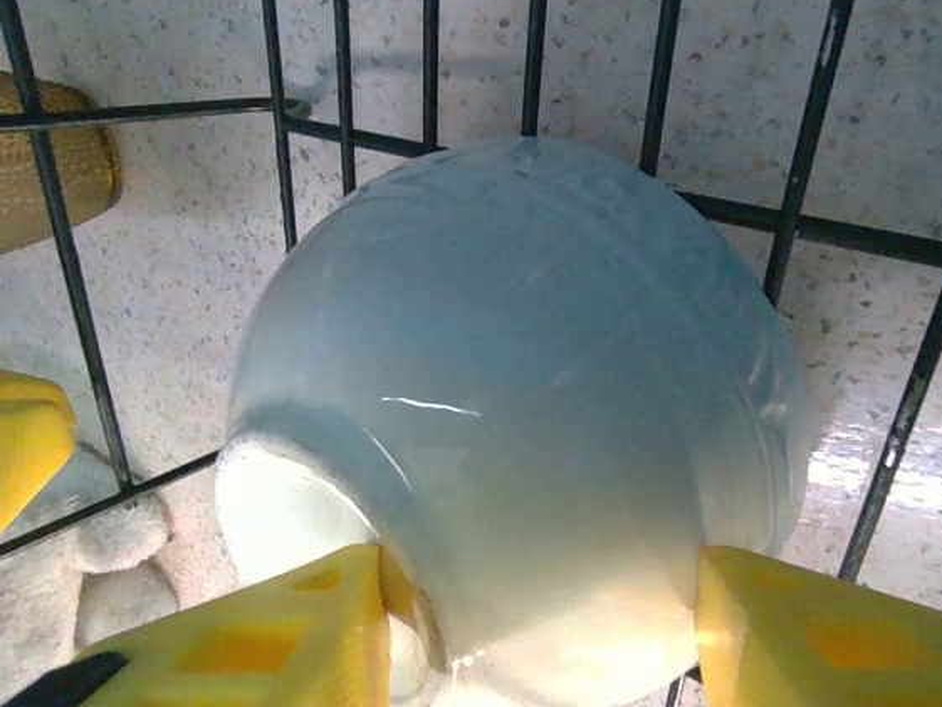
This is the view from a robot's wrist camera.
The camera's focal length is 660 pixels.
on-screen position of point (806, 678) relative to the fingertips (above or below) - below
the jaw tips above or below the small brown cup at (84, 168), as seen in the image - below
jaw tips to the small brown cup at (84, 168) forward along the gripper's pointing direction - 0.18 metres
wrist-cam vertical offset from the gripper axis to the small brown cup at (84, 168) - up: 0.02 metres
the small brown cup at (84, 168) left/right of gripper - left
